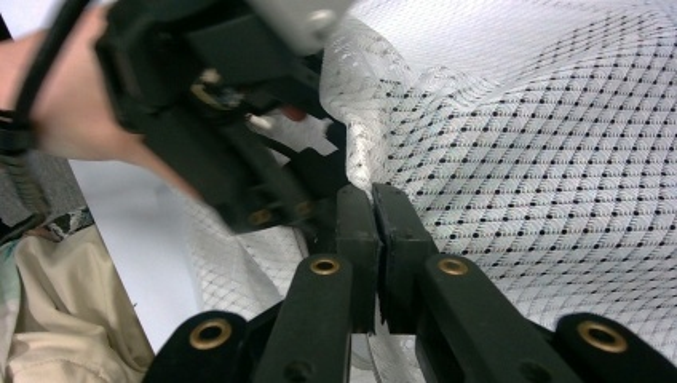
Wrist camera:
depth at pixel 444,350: 6.5 cm
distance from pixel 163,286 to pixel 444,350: 20.6 cm
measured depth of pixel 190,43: 10.4 cm
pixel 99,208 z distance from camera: 24.9 cm
